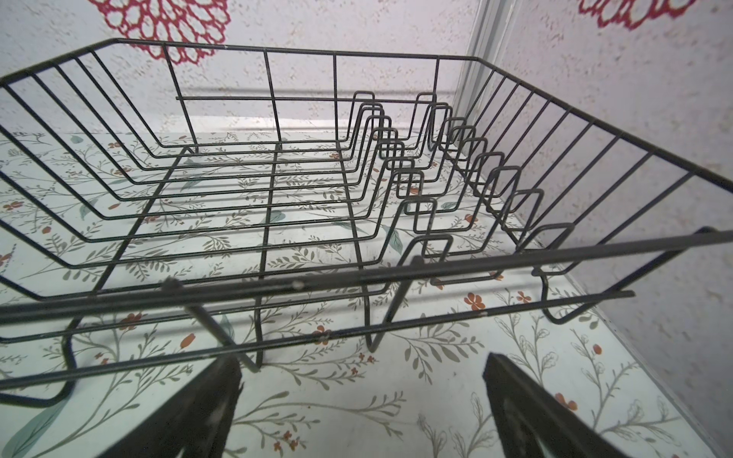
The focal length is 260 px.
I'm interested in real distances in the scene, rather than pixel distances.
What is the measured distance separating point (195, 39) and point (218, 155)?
0.536 feet

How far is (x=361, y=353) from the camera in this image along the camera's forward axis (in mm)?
181

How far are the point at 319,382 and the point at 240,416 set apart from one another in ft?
0.155

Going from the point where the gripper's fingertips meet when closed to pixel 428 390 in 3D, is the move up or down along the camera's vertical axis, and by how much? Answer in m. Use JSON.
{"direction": "down", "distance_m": 0.052}

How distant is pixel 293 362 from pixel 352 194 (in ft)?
0.609

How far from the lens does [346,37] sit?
0.391 meters

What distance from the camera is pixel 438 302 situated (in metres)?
0.214

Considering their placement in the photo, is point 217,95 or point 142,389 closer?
point 142,389

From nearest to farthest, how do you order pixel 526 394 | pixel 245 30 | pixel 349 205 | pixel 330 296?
pixel 526 394 < pixel 330 296 < pixel 349 205 < pixel 245 30

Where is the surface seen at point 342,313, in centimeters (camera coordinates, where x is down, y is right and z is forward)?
(6.6, -1.7, 20.1)

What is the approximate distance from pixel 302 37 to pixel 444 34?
0.728 feet

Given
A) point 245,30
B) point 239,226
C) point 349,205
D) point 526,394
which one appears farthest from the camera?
point 245,30

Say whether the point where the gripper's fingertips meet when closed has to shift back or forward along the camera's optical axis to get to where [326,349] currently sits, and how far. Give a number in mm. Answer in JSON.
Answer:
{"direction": "forward", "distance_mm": 86}

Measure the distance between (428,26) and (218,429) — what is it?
49.1cm

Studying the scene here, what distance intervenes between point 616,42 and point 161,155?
51.6 centimetres

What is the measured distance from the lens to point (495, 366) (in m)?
0.089

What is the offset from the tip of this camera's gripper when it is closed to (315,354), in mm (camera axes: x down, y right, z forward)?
(35, -33, 83)

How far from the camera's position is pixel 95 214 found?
25.5cm

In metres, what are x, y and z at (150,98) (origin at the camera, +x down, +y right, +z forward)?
(-0.180, -0.331, 0.396)

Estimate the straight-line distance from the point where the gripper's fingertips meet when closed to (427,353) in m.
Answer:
0.107

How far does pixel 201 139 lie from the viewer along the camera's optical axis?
14.85 inches

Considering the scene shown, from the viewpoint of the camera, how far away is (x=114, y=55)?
1.175 feet

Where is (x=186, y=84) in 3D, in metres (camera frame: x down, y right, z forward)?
(-0.199, -0.274, 0.395)

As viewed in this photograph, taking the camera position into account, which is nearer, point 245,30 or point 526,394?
point 526,394

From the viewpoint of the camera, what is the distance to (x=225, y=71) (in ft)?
1.287

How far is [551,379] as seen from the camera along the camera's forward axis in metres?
0.177
